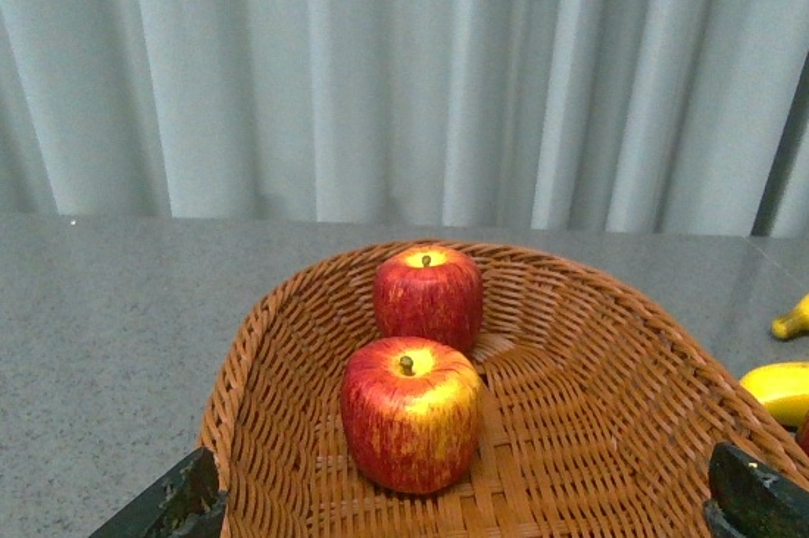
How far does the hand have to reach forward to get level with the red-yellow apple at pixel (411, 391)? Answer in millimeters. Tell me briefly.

133 millimeters.

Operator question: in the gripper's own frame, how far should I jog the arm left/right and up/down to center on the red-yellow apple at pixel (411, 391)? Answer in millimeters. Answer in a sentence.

It's 4 millimeters to the left and 83 millimeters down in the gripper's frame.

